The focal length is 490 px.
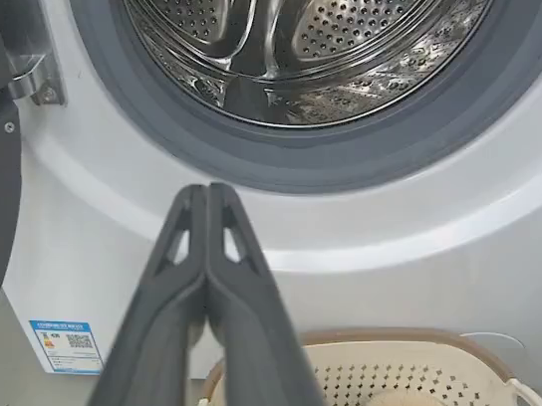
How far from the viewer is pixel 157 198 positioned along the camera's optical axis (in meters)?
0.428

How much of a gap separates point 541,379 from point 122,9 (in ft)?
1.951

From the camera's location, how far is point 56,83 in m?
0.346

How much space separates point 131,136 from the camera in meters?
0.386

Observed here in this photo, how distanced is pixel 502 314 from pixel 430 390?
0.385ft

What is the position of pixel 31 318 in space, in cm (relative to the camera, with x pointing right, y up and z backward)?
(-26.4, -12.8, -51.8)

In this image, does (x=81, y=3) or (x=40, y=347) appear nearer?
(x=81, y=3)

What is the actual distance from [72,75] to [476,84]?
0.307 meters

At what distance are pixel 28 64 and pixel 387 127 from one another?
29.6 cm

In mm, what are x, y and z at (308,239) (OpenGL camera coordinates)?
(32, -33, -459)

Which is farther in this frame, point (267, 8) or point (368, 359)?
point (267, 8)

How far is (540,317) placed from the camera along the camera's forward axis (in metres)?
0.511

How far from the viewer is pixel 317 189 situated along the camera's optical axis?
42.4cm

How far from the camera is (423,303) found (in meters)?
0.491

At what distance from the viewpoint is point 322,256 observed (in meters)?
0.465

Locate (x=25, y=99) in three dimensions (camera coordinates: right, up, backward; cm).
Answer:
(-19.0, 8.0, -35.3)

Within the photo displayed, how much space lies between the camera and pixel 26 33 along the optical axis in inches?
12.55

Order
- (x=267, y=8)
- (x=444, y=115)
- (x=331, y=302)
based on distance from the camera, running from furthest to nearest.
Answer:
(x=267, y=8) → (x=331, y=302) → (x=444, y=115)

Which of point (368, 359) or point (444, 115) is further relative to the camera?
point (368, 359)

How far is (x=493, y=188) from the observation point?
0.423 metres

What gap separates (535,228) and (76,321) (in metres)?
0.454

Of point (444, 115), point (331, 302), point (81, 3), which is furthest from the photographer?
point (331, 302)

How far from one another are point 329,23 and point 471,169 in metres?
0.378
